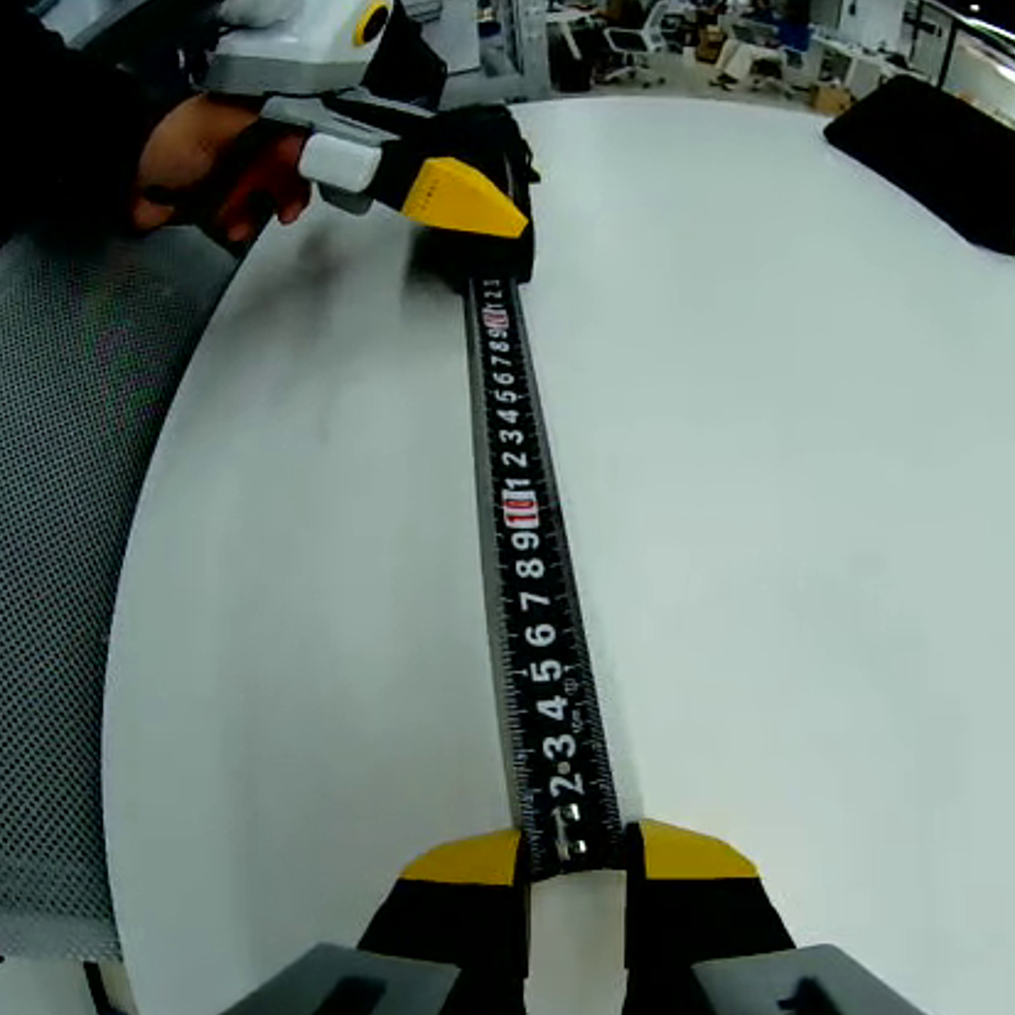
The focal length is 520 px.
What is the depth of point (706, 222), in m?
0.24
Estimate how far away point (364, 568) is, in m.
0.15
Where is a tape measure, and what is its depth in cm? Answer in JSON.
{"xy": [568, 819], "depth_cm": 10.7}
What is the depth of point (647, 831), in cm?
10.1
